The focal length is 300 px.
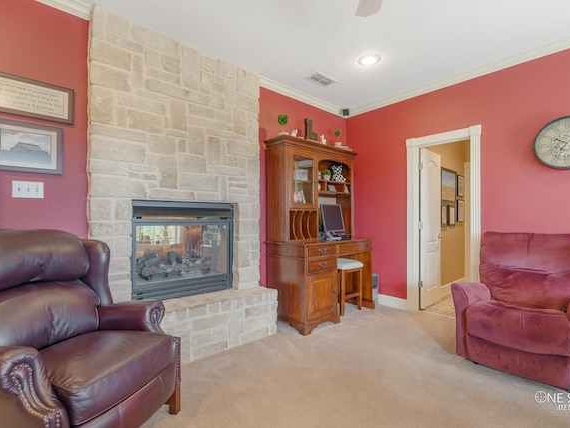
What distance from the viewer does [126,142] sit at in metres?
2.39

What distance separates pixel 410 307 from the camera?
362cm

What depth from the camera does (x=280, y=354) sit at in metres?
2.53

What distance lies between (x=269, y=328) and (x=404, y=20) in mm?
2911

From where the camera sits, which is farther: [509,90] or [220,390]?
[509,90]

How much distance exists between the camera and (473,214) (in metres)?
3.06

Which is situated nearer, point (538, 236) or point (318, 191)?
point (538, 236)

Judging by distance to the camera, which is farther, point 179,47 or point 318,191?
point 318,191

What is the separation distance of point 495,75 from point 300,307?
305 cm

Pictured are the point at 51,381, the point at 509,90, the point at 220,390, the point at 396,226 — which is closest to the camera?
the point at 51,381

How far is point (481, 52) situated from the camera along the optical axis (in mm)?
2760

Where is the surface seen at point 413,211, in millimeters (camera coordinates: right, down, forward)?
(1573, -26, 3604)

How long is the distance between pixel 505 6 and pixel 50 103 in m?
3.33

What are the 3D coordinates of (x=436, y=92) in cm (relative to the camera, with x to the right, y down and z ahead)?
(175, -140, 340)

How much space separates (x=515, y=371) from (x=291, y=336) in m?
1.78

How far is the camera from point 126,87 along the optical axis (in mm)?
2398

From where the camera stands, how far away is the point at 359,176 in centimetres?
419

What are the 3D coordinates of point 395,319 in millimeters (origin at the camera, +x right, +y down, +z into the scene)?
(1249, 1188, 3334)

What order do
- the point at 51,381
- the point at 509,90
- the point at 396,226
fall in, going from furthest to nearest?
the point at 396,226 > the point at 509,90 > the point at 51,381

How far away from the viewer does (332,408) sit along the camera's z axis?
1.78 meters

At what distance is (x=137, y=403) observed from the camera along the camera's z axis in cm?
140

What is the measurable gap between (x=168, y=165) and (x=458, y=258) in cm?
458

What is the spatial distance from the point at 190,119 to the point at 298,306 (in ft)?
6.76
